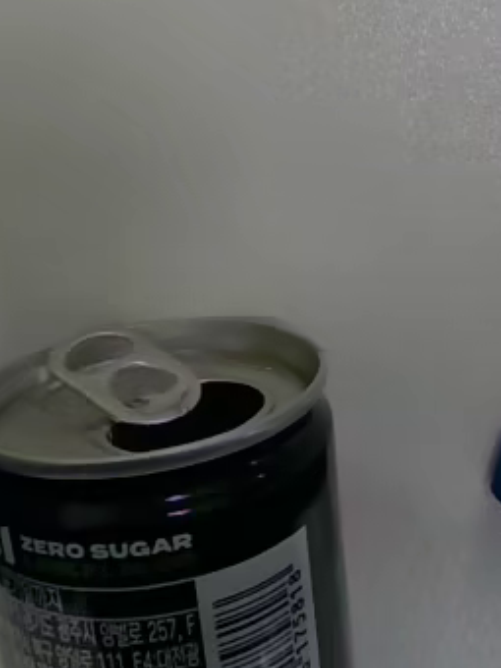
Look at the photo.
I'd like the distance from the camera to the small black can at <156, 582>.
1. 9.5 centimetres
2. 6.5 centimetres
1
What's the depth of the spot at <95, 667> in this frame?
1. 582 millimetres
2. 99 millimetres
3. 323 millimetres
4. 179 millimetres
2
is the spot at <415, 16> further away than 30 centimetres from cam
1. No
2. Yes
1
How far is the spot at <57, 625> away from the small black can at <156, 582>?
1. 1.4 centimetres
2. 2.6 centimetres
1
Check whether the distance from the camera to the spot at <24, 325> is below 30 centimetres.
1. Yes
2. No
1
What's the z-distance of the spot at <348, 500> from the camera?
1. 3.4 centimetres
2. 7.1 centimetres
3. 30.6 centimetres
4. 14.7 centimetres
4
